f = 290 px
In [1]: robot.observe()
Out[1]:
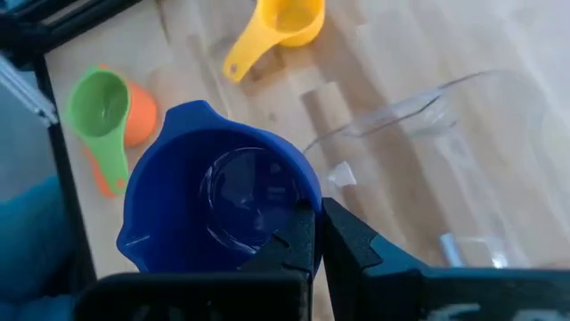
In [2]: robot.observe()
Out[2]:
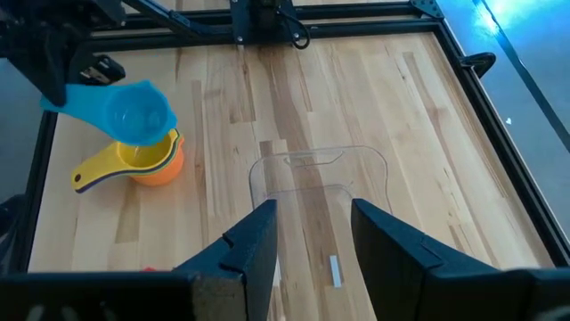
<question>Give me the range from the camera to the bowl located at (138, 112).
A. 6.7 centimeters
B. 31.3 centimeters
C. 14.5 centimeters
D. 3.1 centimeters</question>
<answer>B. 31.3 centimeters</answer>
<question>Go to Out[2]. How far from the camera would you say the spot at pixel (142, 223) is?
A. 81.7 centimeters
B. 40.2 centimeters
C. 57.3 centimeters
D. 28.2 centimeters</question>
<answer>B. 40.2 centimeters</answer>
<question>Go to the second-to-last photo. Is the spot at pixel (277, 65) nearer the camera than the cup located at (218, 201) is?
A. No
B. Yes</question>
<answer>A. No</answer>
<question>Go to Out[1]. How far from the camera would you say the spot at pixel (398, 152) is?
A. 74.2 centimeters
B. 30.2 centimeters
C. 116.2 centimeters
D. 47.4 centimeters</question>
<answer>B. 30.2 centimeters</answer>
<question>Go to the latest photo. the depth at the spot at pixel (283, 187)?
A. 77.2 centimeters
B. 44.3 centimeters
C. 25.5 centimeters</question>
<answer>B. 44.3 centimeters</answer>
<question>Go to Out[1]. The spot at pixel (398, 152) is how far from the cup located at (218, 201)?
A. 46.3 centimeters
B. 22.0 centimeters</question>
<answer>B. 22.0 centimeters</answer>
